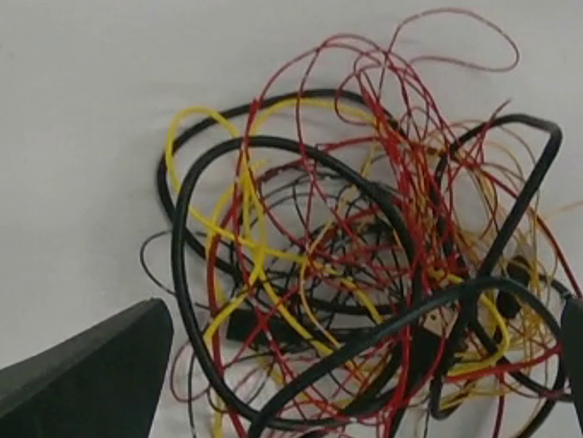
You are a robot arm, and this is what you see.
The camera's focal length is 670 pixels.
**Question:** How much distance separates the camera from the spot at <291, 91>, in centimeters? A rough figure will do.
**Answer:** 40

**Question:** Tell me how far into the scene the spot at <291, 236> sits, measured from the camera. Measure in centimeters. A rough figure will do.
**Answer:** 37

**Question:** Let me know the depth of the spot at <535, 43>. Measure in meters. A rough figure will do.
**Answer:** 0.49

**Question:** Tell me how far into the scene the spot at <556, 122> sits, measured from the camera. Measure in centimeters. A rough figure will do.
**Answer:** 47

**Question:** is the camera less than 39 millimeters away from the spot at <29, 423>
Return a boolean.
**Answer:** False

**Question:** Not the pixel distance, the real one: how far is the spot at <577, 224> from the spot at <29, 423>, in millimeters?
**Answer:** 425

